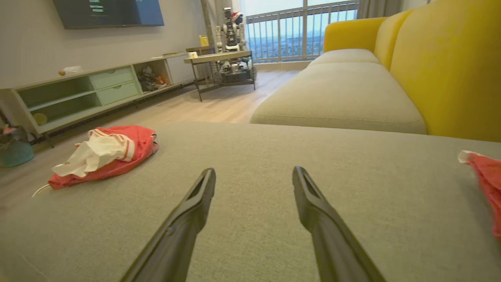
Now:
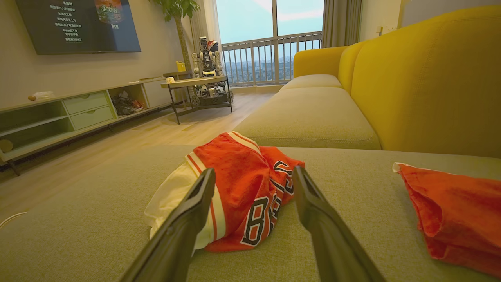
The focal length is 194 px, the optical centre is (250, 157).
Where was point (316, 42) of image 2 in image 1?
[351, 12]
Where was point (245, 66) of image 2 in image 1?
[270, 41]
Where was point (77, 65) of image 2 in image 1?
[103, 40]
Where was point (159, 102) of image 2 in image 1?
[182, 78]
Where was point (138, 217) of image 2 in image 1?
[160, 195]
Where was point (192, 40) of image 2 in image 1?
[215, 11]
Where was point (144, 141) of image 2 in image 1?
[167, 118]
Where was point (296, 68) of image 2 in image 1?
[327, 41]
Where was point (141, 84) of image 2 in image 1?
[165, 60]
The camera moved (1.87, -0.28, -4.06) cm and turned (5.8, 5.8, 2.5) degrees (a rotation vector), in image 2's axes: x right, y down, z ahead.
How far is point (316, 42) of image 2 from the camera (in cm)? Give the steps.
Match in image 1: (351, 12)
Lens distortion: small
With the camera's turn undone = (351, 12) rotated by (-5.8, -5.8, -2.5) degrees = (316, 42)
Shift in x = 316 - 316 = 0 px, too small to triangulate
Depth: about 351.2 cm
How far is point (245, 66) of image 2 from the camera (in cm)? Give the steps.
Match in image 1: (270, 41)
Lens distortion: small
With the camera's turn undone = (270, 41) rotated by (-5.8, -5.8, -2.5) degrees = (245, 66)
Shift in x = 245 - 245 = 0 px, too small to triangulate
Depth: about 416.1 cm
